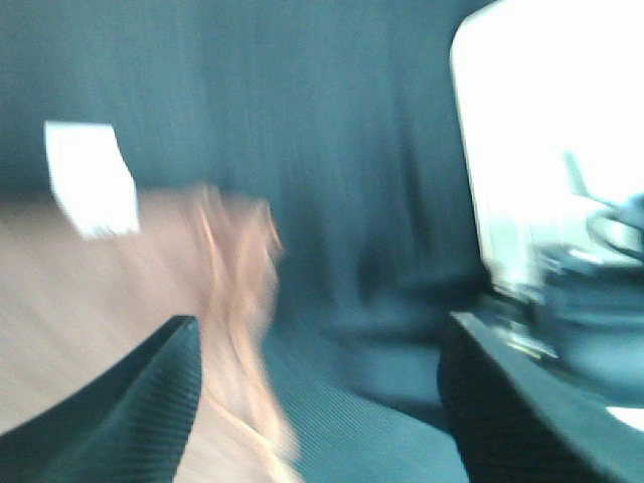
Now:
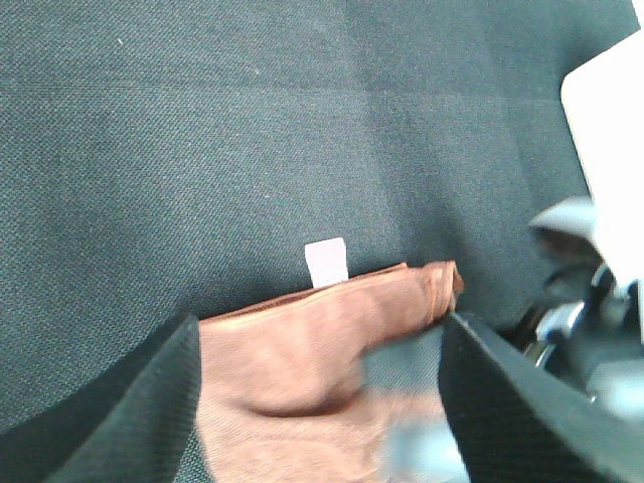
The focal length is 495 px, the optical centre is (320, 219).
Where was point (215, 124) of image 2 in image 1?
out of view
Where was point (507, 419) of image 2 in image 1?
on the gripper
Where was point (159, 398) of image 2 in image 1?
on the gripper
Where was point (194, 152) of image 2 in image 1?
out of view
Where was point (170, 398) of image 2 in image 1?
on the gripper
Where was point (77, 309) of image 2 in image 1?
out of view
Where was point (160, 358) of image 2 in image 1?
on the gripper
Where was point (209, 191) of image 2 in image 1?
out of view
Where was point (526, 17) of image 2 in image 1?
out of view
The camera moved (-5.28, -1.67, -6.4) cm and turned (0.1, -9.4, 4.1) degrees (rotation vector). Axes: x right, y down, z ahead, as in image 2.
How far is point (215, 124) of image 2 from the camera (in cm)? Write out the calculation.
Match in image 1: out of view, so can't triangulate
Depth by eye ≈ 29.4 cm
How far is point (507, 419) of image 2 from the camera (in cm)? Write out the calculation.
Match in image 1: it moves with the camera, so can't triangulate
Depth by eye ≈ 8.6 cm
